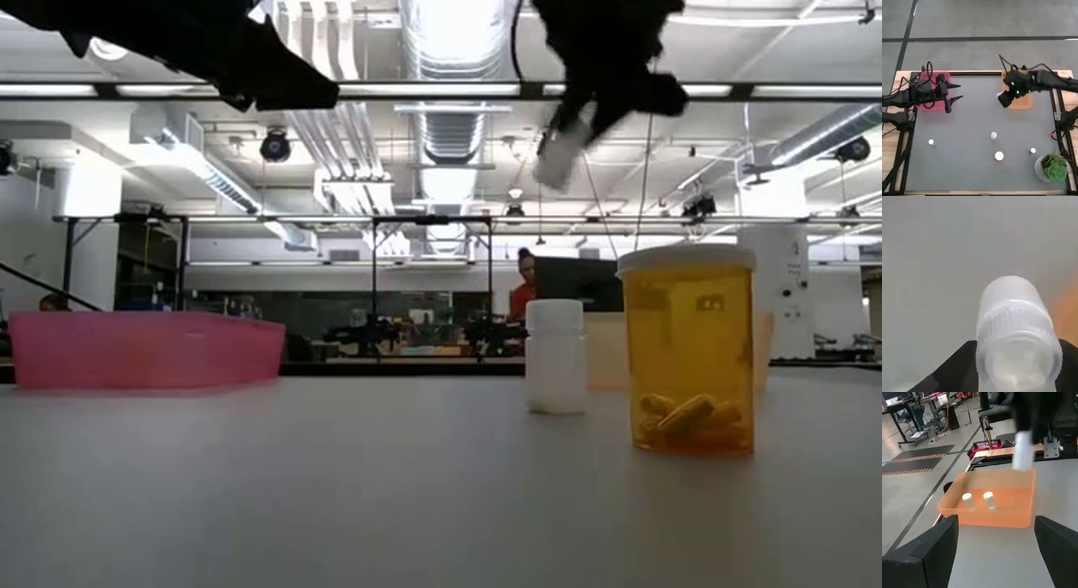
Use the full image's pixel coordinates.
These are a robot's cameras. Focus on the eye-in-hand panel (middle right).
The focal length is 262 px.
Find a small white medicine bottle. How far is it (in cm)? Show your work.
Pixel: (1015, 337)
Edge pixels: (975, 336), (1056, 336)
Size in the image = 1056 - 975 = 81 px
Actual size ≈ 3.2 cm
Distance from the camera = focal length · actual size / size in the image = 262 · 3.2 / 81 = 10.4 cm
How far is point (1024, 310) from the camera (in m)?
0.107
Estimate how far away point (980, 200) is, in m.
0.357
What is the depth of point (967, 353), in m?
0.094
